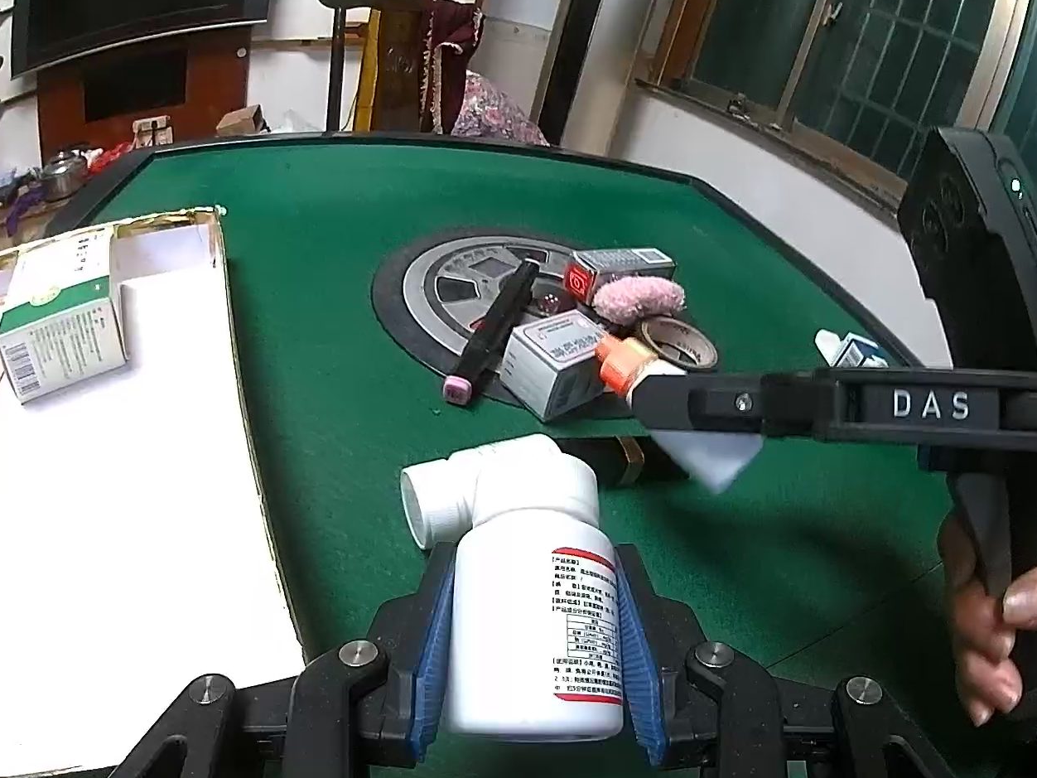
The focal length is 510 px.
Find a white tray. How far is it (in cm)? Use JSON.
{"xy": [140, 553], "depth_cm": 14.9}
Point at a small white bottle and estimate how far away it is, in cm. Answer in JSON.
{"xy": [435, 493], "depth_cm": 17.2}
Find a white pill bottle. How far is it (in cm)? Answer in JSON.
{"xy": [536, 650], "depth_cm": 8.7}
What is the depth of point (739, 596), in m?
0.203
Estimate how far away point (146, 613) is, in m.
0.135
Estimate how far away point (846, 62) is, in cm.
105.4
